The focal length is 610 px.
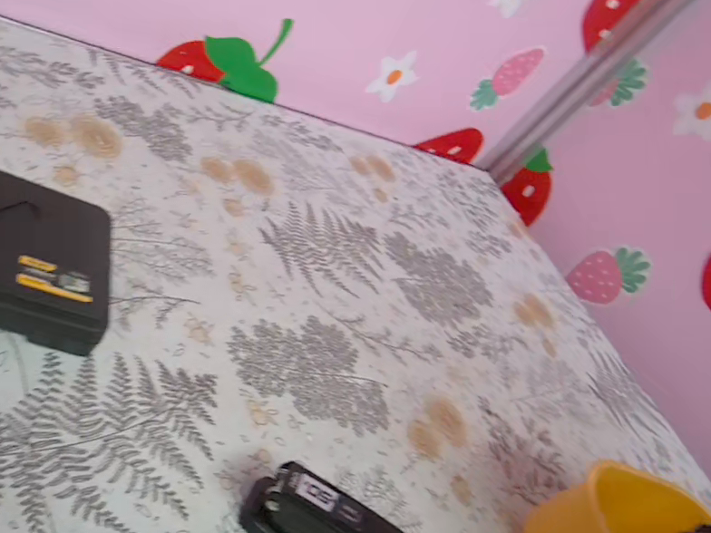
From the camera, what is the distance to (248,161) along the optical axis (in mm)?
534

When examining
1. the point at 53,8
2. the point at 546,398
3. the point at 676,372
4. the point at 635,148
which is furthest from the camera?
the point at 635,148

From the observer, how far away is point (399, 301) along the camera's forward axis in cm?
55.3

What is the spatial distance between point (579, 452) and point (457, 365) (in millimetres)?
136

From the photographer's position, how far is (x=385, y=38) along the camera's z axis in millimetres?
703

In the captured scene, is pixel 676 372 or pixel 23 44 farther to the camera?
pixel 676 372

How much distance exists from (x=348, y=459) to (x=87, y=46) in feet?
1.230

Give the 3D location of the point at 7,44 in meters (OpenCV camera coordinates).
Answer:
(-0.259, -0.157, 0.411)

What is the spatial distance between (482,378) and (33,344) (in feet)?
1.278

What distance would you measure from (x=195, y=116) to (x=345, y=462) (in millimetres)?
304

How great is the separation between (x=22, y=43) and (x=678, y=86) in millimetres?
753

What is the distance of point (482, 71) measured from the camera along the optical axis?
825 millimetres

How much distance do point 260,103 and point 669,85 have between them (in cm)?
51.7

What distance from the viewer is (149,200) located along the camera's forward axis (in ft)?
1.357

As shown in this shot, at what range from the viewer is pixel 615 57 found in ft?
2.918

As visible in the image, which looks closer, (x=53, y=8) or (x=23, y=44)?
(x=23, y=44)

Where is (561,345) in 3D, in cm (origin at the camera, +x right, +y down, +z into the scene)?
(20.0, 8.0, 71.4)

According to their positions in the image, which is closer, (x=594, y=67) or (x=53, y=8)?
(x=53, y=8)

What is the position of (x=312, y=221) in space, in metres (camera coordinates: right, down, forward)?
(-0.042, -0.035, 0.541)

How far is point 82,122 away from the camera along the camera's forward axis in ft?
1.363

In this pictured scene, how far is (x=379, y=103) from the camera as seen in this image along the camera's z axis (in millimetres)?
776

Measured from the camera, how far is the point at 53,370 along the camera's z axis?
28.2 cm

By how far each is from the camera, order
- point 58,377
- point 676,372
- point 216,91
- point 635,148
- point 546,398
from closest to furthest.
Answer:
point 58,377, point 216,91, point 546,398, point 676,372, point 635,148
